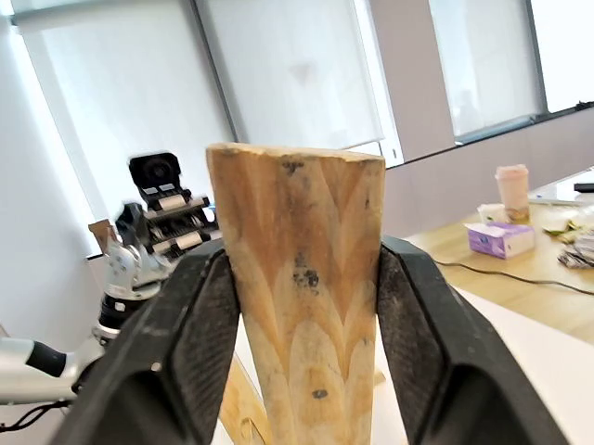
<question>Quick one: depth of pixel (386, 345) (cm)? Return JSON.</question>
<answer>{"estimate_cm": 7.5}</answer>
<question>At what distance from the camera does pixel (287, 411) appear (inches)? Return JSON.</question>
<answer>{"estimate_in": 3.6}</answer>
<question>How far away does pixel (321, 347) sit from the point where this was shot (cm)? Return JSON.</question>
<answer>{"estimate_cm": 8.2}</answer>
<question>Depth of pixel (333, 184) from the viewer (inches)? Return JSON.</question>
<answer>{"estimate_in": 2.6}</answer>
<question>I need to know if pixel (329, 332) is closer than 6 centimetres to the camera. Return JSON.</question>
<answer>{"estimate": false}</answer>
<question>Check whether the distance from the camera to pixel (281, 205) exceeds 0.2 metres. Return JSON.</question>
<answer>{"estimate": false}</answer>
